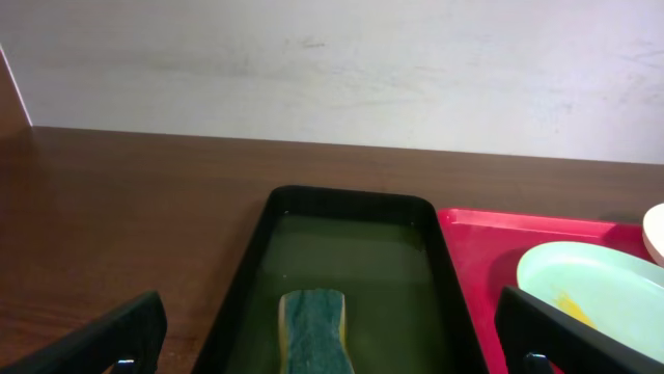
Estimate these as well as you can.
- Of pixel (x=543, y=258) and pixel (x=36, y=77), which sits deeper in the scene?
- pixel (x=36, y=77)
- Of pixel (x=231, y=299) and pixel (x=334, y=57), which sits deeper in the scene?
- pixel (x=334, y=57)
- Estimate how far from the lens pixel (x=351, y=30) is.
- 534 mm
